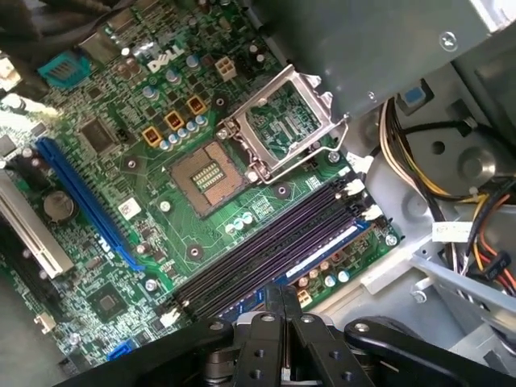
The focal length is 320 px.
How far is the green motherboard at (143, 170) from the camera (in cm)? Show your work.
Physical size ≈ 16.0 cm
Opposite edges: (64, 89), (224, 254)
Size in pixels = sqrt((224 - 64)^2 + (254 - 89)^2) = 230 px
Depth = focal length * physical size / size in pixels = 320 * 16.0 / 230 = 22.3 cm
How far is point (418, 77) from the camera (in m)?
0.117
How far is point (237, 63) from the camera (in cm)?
21.9
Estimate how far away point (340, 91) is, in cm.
18.2
